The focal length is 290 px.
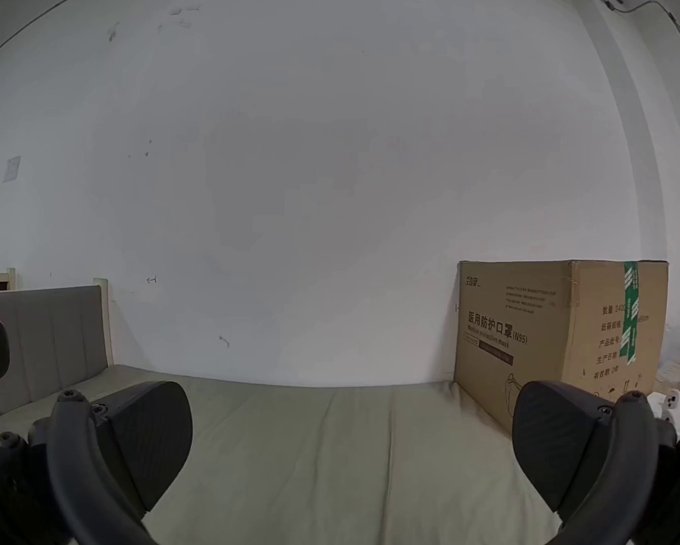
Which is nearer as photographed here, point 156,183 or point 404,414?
point 404,414

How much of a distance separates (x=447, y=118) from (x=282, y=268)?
3.066 feet

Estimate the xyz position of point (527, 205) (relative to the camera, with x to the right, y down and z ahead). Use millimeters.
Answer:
(844, -290, 1090)

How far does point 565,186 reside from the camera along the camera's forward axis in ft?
3.573

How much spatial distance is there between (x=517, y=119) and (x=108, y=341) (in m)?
2.158

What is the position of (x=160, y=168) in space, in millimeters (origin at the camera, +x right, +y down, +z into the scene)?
(-771, -427, 1025)

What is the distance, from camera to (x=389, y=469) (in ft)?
1.849

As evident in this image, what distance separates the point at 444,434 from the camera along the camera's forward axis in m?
0.691

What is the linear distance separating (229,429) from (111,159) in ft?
4.116

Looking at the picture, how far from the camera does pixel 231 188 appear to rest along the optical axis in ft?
3.428

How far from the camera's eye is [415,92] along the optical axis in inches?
41.54

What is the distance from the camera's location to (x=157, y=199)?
3.376ft

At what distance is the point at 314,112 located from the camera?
1047 mm

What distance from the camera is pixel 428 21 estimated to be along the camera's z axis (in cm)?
103.1

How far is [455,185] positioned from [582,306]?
0.735 meters

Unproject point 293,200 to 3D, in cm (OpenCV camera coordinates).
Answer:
(-17.6, -27.0, 105.8)

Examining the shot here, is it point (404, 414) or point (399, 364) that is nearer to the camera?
point (404, 414)

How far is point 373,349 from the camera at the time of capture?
3.561ft

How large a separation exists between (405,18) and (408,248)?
1164 millimetres

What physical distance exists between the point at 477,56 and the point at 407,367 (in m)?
1.494
